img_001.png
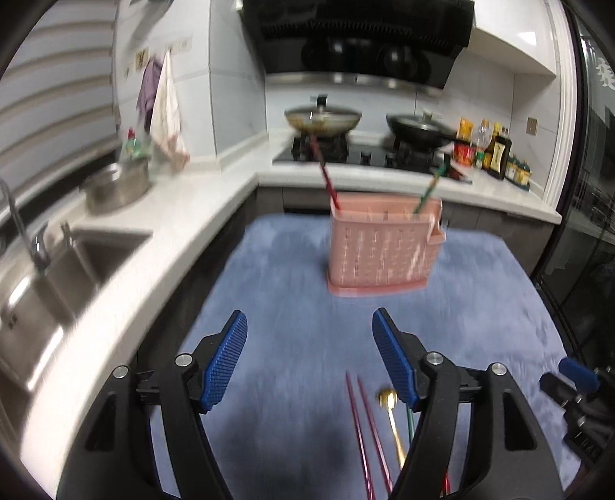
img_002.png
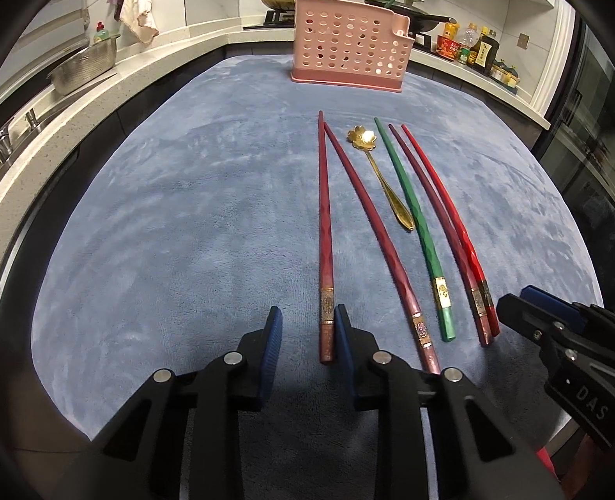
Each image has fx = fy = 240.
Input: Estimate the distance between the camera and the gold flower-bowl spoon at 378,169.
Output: 19 centimeters.
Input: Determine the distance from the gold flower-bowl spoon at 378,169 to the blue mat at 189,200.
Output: 15 centimeters.
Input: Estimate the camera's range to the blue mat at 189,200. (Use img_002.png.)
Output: 16 centimeters.
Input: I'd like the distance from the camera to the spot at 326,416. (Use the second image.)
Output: 10 centimeters.
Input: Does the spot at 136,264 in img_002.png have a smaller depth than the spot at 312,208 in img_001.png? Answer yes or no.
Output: Yes.
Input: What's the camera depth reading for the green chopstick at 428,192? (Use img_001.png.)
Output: 31 centimeters.
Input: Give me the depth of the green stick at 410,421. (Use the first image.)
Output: 21 centimeters.
